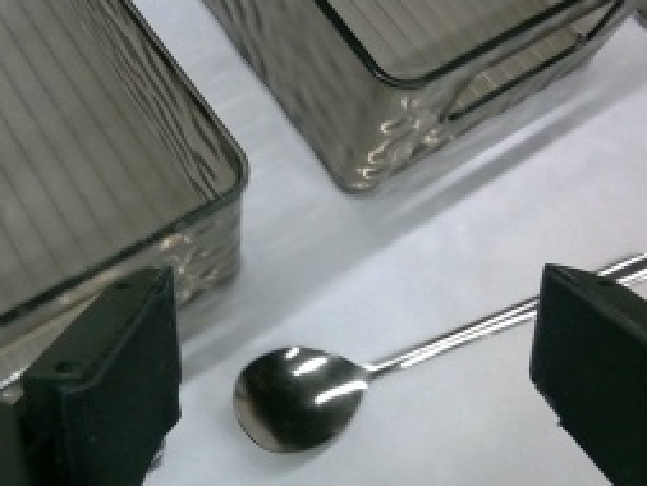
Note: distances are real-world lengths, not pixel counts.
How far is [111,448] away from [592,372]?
71 millimetres

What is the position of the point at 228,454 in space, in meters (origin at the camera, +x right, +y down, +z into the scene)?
(-0.034, 0.075, 0.193)

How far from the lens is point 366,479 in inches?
7.69

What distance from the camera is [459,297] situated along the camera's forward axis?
224 mm

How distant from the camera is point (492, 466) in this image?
20.2 cm

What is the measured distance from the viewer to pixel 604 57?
0.278m

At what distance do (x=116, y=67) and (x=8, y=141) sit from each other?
52mm

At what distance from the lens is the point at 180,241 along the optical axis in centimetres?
14.8

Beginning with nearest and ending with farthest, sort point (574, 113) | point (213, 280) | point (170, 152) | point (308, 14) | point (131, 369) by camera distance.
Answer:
point (131, 369), point (308, 14), point (213, 280), point (170, 152), point (574, 113)

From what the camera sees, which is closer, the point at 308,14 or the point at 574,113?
the point at 308,14

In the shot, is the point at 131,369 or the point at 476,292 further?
the point at 476,292

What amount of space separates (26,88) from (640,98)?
0.279 m

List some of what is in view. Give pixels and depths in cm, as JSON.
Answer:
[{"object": "spoon", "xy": [305, 395], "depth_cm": 18.7}]

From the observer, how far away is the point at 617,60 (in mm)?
278

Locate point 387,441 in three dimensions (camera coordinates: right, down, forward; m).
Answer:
(0.023, 0.073, 0.201)

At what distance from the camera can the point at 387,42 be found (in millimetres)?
262

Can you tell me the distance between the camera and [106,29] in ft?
0.660

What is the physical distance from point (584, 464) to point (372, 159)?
0.457 ft
